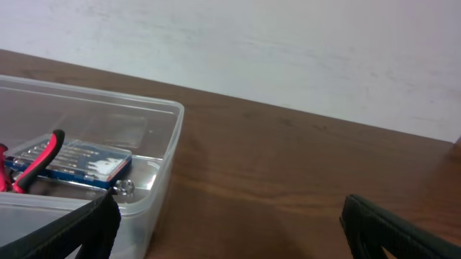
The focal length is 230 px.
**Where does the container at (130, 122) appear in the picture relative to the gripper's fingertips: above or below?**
In the picture, the container at (130, 122) is above the gripper's fingertips.

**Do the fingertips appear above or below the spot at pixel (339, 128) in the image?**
In the image, the fingertips are below the spot at pixel (339, 128).

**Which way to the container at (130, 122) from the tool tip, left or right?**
I'm going with left.

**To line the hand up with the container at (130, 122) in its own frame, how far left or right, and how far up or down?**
Move the gripper 5.7 inches left and 2.4 inches down.

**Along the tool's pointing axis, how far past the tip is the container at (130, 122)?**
About 9.4 inches, forward only.

